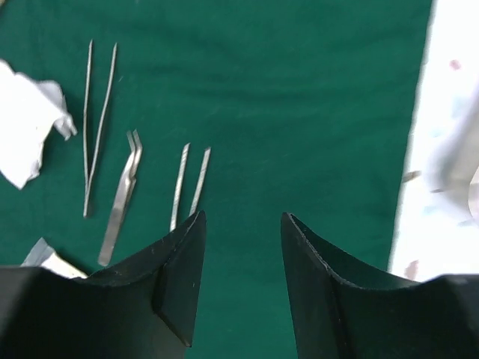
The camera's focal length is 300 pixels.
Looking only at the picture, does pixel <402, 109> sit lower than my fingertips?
No.
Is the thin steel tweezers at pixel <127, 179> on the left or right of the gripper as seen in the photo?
That's left.
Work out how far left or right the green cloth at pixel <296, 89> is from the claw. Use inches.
Roughly 1.5 inches to the right for the green cloth at pixel <296, 89>.
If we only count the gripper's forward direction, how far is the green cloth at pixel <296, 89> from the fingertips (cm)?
Looks like 11.2 centimeters.
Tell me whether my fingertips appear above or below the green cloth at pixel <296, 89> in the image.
The fingertips appear below the green cloth at pixel <296, 89> in the image.
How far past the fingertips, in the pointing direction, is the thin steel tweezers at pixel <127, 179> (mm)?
It's 72 millimeters.
